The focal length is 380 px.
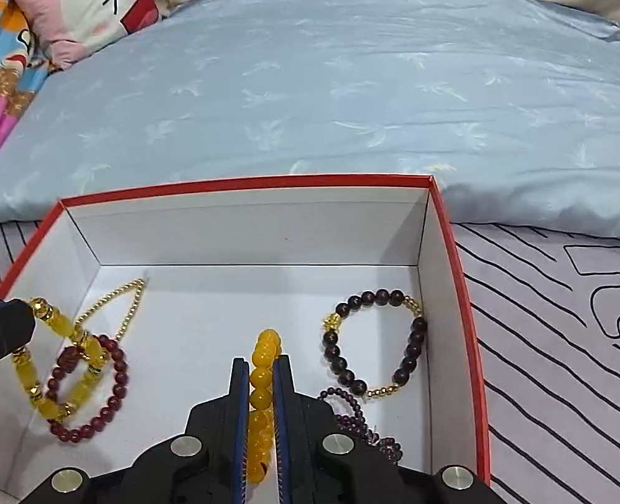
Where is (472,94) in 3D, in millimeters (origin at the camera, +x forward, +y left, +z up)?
(332, -163, 153)

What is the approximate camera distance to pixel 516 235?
24.1cm

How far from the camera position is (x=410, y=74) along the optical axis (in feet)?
1.203

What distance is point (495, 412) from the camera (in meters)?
0.161

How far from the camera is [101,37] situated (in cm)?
64.9

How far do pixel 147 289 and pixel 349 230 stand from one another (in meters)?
0.134

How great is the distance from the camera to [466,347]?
0.416 ft

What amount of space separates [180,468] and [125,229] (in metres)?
0.198

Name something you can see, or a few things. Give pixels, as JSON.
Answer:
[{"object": "small purple strand", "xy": [359, 420]}, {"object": "thin gold chain", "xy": [120, 303]}, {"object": "dark purple bead bracelet", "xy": [375, 341]}, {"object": "orange-yellow round-bead bracelet", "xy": [262, 399]}, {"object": "dark red bead bracelet", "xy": [96, 399]}]

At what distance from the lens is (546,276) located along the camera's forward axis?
0.214 meters

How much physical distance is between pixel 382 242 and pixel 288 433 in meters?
0.157

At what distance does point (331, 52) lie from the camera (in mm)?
433

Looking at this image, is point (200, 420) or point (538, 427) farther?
point (538, 427)

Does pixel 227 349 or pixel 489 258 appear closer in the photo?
pixel 227 349

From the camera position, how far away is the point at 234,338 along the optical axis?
8.07 inches

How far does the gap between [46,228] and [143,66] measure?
0.398 m

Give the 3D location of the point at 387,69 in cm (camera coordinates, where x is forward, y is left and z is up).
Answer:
(38.1, -8.9, 19.8)

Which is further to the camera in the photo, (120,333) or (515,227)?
(515,227)
